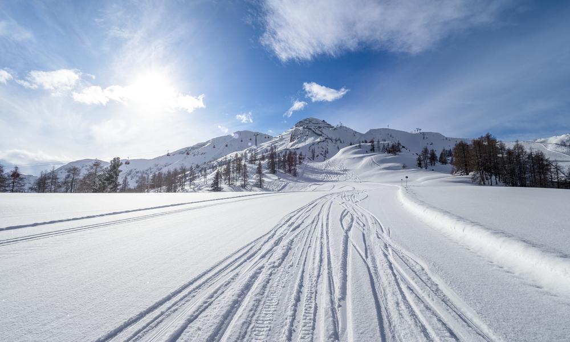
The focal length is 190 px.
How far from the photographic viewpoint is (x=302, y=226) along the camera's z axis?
6672 millimetres

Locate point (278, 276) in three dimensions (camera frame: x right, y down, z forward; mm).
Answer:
(-112, 1794, 3326)

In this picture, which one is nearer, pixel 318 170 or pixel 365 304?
pixel 365 304

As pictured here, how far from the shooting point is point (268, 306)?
8.31 ft

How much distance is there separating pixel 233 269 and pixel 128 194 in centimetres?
2943

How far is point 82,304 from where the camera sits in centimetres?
247

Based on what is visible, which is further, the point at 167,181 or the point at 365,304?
the point at 167,181

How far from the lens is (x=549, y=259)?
3.28 meters

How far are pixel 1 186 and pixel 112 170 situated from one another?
2272cm

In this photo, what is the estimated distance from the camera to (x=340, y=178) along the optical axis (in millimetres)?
62531

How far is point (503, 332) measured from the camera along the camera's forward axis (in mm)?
2129

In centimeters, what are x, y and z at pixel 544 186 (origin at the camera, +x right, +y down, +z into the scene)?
(5559, 324, 4184)

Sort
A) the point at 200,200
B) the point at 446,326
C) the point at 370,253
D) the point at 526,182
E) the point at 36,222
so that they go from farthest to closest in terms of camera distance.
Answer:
the point at 526,182 > the point at 200,200 > the point at 36,222 > the point at 370,253 > the point at 446,326

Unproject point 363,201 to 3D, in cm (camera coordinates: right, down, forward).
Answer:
(545, 212, 1357)

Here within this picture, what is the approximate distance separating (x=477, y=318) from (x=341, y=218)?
5743 millimetres

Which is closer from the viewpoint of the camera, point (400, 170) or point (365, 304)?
point (365, 304)

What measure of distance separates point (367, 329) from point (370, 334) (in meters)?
0.07

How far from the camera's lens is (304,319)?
2.31 m

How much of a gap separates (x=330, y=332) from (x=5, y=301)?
4066mm

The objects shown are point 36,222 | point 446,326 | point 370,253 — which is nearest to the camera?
point 446,326

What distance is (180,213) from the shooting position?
31.6 feet

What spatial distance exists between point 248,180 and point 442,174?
53.3 metres

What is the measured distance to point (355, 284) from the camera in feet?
10.1
